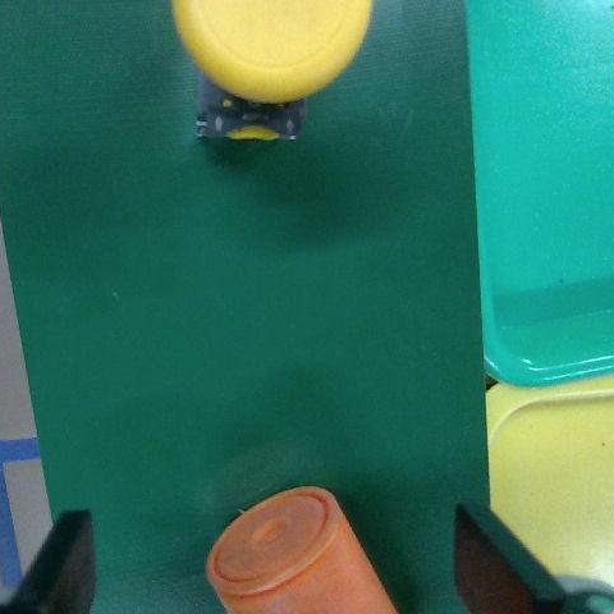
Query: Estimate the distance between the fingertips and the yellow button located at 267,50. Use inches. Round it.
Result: That's about 5 in.
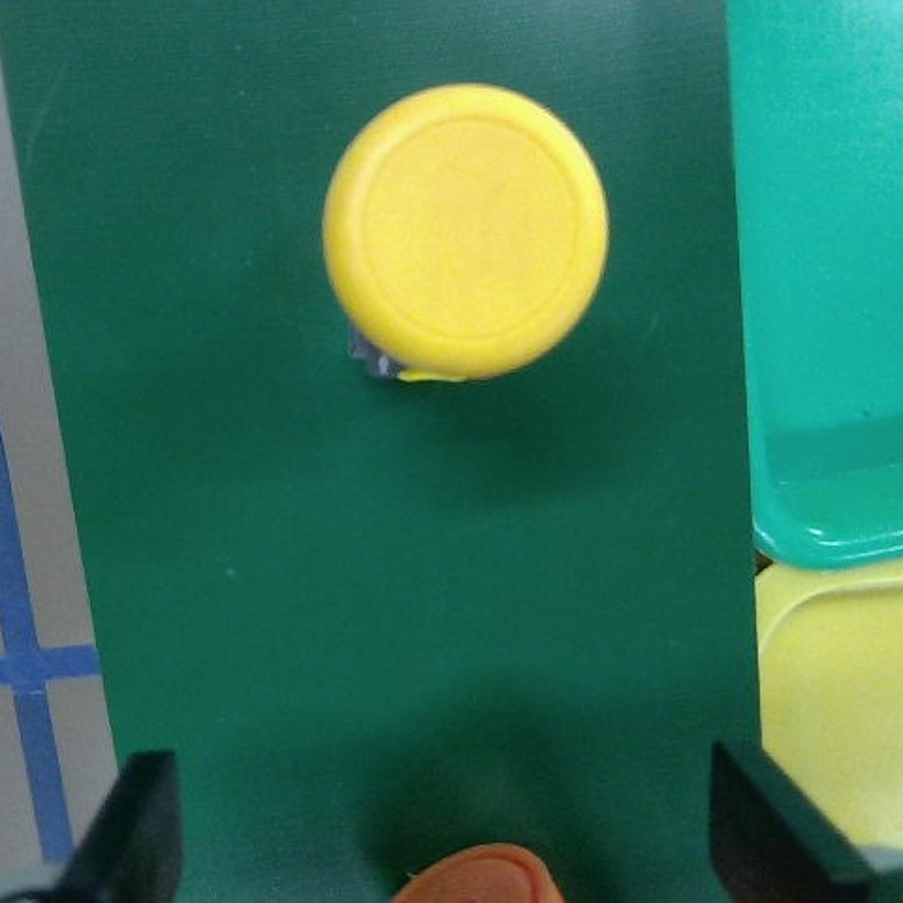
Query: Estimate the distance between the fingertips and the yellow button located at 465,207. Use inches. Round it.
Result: That's about 4 in.
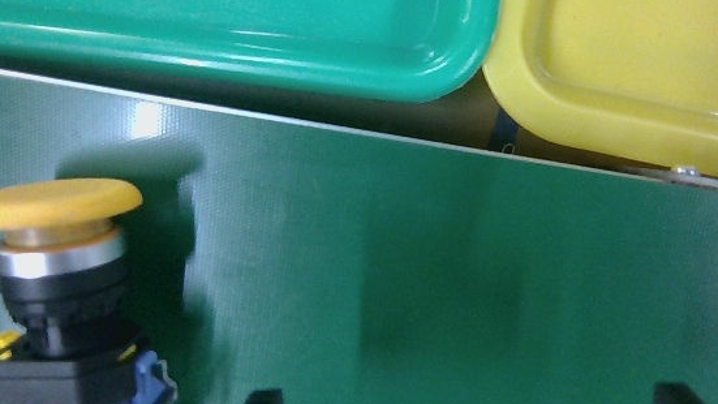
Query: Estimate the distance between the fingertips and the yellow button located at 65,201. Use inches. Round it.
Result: That's about 4 in.
